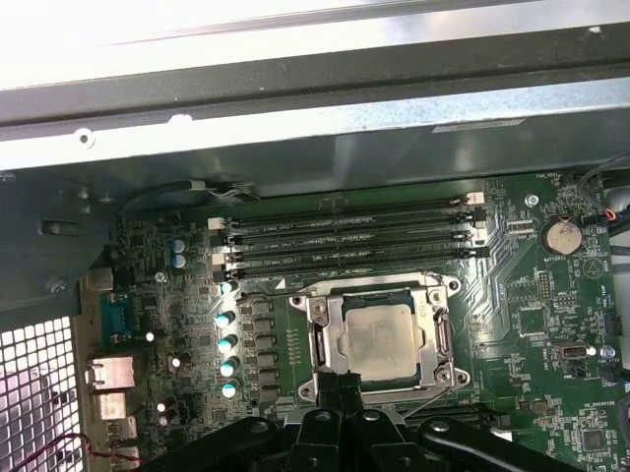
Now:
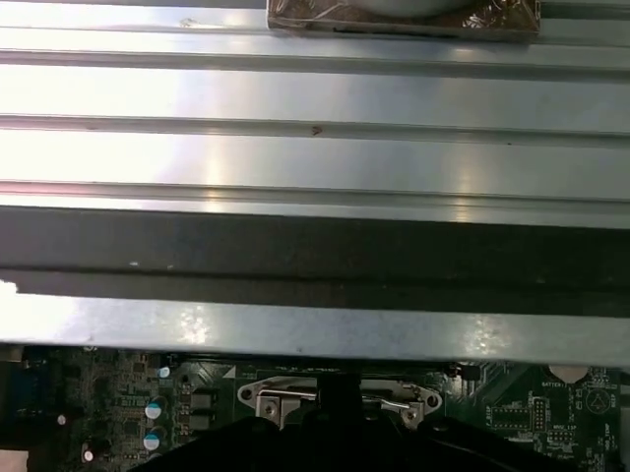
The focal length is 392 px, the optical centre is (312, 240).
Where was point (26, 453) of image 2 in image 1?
[130, 358]
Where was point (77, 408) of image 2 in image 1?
[158, 330]
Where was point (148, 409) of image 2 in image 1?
[217, 321]
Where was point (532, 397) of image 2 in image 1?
[537, 272]
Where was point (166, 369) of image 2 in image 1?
[228, 285]
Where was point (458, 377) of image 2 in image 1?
[472, 259]
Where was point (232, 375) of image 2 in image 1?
[283, 285]
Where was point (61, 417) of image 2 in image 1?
[149, 334]
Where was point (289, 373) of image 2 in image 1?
[330, 277]
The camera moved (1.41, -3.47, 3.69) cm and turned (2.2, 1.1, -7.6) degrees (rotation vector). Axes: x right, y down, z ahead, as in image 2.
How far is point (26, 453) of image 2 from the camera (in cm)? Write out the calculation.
In image 1: (130, 358)
Lens distortion: small
Corrected for the turn = (130, 358) rotated by (-2.2, -1.1, 7.6) degrees = (103, 349)
Disparity in y = 349 − 453 = -104 px
Pixels from centre = 349 − 240 = 109 px
Depth = (focal length × move down − pixels from centre × move ahead) / disparity = (392 × (-3.47) − 109 × 3.69) / (-104) = (-1360.24 − 402.21) / (-104) = -1762.45 / (-104) = 16.9 cm
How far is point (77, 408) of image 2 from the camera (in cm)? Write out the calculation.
In image 1: (158, 330)
Lens distortion: small
Corrected for the turn = (158, 330) rotated by (-2.2, -1.1, 7.6) degrees = (136, 325)
Disparity in y = 325 − 408 = -83 px
Pixels from centre = 325 − 240 = 85 px
Depth = (focal length × move down − pixels from centre × move ahead) / disparity = (392 × (-3.47) − 85 × 3.69) / (-83) = (-1360.24 − 313.65) / (-83) = -1673.89 / (-83) = 20.2 cm
